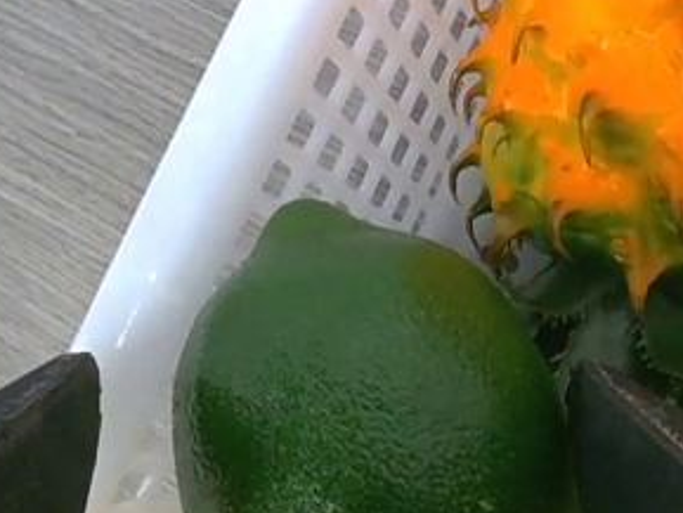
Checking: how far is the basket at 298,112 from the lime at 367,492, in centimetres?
Just about 6.8 cm.

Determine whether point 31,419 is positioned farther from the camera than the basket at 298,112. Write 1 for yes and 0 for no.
0

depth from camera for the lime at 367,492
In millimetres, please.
Somewhere near 128 mm.

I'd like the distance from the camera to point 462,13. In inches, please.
It's roughly 7.8 in from the lens.

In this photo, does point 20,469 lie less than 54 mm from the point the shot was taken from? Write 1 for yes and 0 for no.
0

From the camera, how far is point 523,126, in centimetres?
Around 17.1 cm.

